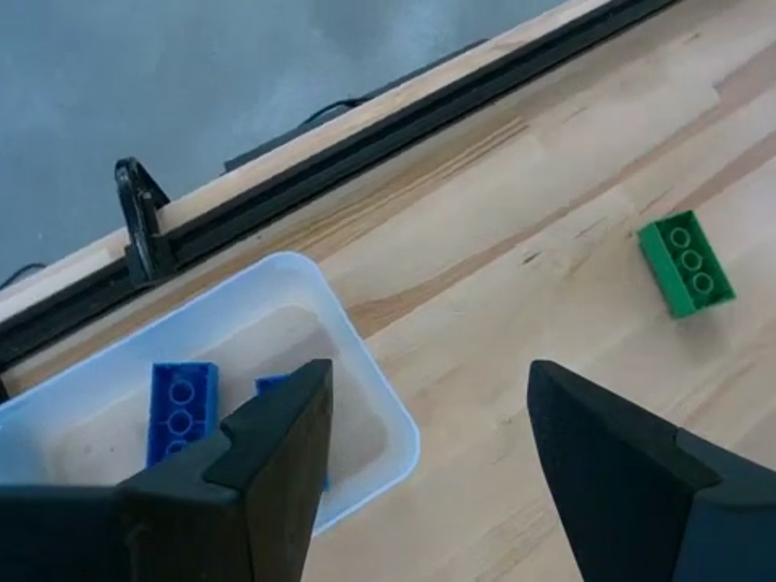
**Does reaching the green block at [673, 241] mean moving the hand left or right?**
right

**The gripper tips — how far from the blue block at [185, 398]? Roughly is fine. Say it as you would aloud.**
twenty-three centimetres

